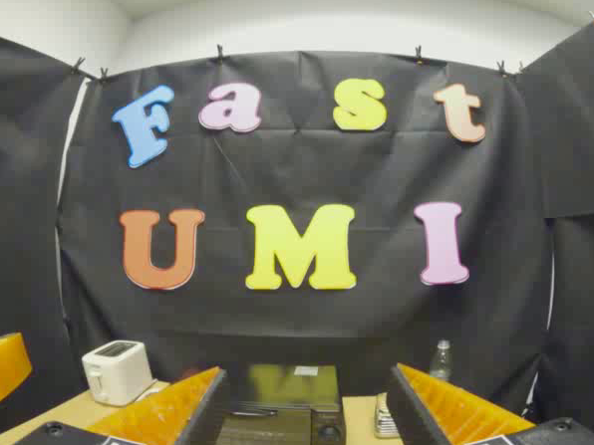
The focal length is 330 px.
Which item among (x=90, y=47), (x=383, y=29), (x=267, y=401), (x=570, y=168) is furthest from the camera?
(x=383, y=29)

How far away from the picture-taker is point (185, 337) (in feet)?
3.091

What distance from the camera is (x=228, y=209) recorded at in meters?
1.030

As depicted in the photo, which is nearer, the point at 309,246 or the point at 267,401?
the point at 267,401

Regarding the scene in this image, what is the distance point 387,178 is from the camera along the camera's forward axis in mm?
1030

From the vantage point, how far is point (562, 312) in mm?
781

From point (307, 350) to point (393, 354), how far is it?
0.903 ft

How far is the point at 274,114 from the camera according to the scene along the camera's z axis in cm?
108.9

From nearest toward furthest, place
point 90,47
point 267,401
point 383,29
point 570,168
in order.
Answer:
point 267,401, point 570,168, point 90,47, point 383,29

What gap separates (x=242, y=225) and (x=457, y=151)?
32.17 inches

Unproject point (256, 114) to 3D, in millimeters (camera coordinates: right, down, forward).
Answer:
(-145, -440, 1083)

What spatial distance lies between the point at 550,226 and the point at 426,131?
626 mm

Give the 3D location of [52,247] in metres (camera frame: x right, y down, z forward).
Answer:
(-0.792, 0.068, 0.805)

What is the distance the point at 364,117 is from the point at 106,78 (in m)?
1.013

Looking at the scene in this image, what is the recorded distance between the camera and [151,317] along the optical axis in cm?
92.7

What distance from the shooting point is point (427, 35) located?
1.207 meters

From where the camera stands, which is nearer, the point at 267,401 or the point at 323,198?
the point at 267,401

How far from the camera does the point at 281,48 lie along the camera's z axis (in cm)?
121.4

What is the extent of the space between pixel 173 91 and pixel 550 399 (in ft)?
6.342

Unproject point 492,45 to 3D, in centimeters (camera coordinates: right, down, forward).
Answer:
(99.7, -108.9, 117.6)

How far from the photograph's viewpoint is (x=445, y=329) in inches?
35.52

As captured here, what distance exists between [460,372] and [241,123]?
1242 mm
